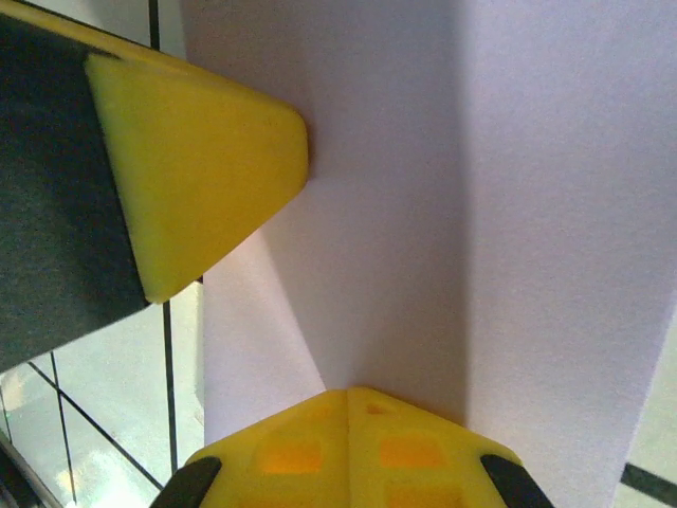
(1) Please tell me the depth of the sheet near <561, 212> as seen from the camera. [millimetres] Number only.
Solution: 61
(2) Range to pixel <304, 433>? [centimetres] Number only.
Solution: 7.1
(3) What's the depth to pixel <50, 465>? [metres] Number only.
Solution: 0.253
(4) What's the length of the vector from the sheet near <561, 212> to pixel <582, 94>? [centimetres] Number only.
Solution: 1.6
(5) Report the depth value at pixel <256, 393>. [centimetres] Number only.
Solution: 11.4
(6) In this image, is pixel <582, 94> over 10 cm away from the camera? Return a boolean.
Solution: False
